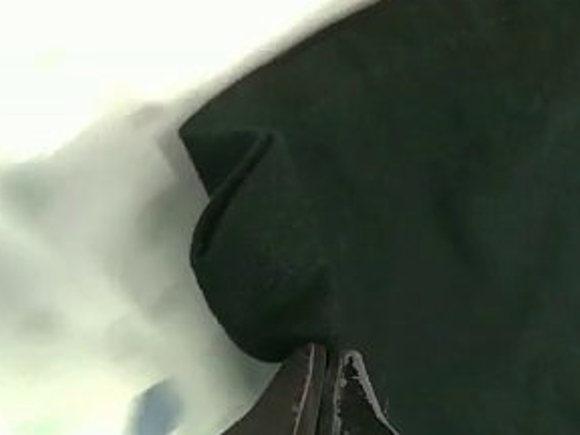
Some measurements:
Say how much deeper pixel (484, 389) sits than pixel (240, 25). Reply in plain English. Seen from the camera, pixel (484, 389) lies further off than pixel (240, 25) by about 4.1 cm.
